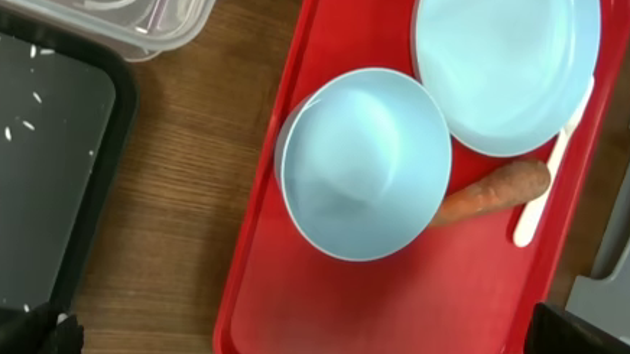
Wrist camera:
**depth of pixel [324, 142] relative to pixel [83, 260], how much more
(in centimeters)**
5.1

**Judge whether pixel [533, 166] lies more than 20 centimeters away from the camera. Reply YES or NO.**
YES

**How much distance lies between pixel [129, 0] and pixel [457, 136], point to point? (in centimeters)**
24.1

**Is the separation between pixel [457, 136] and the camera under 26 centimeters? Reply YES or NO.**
NO

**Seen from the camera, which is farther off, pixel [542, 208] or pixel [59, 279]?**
pixel [542, 208]

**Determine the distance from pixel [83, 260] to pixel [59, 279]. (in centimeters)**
1.7

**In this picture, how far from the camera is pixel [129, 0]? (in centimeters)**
25.5

